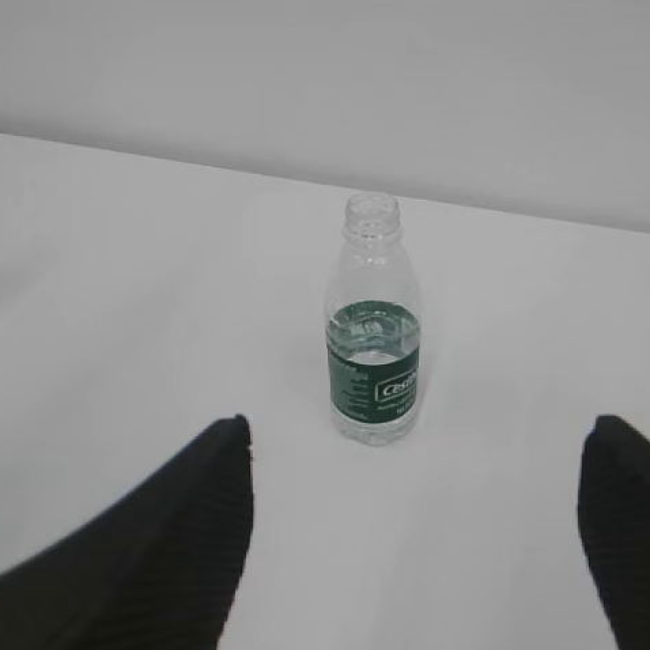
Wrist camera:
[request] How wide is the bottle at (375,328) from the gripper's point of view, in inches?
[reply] 2.2
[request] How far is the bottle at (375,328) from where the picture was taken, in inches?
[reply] 15.2
